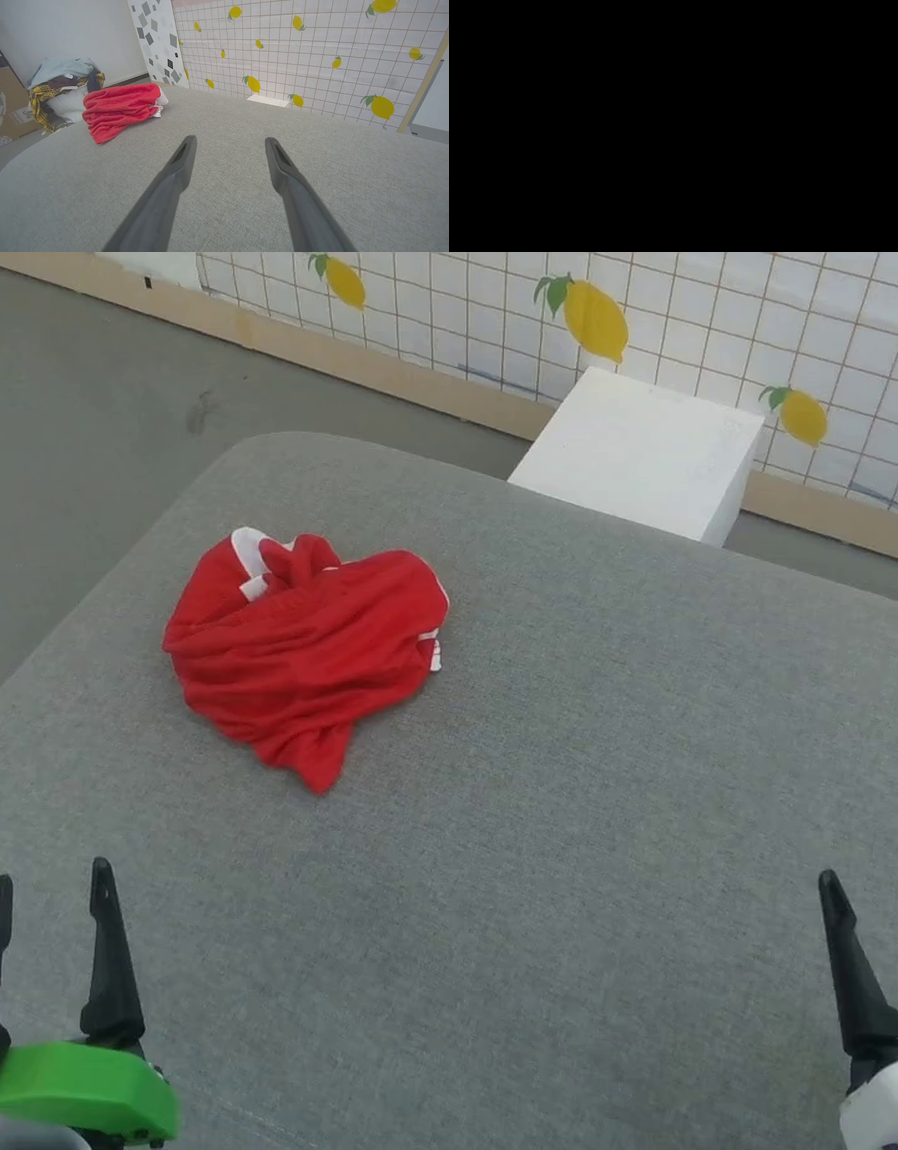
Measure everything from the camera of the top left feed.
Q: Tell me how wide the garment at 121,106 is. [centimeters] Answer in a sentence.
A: The real width of the garment at 121,106 is roughly 8 centimeters.
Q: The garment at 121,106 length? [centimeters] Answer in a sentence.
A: At full length, the garment at 121,106 measures close to 17 centimeters.
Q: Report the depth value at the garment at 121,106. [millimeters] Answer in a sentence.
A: The camera is separated from the garment at 121,106 by 344 millimeters.
